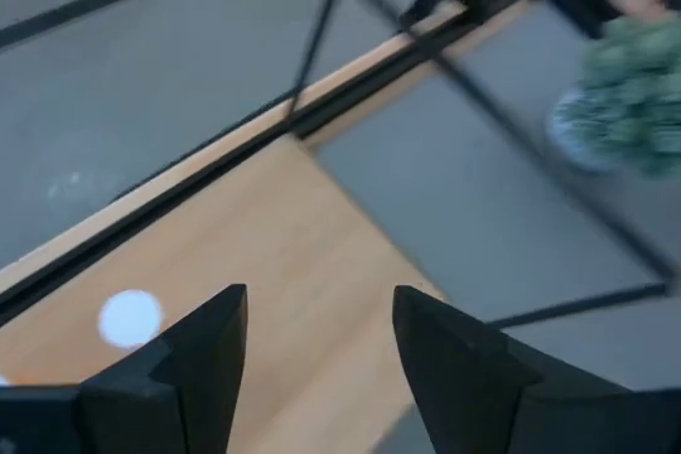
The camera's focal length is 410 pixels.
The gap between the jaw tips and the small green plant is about 371 mm.
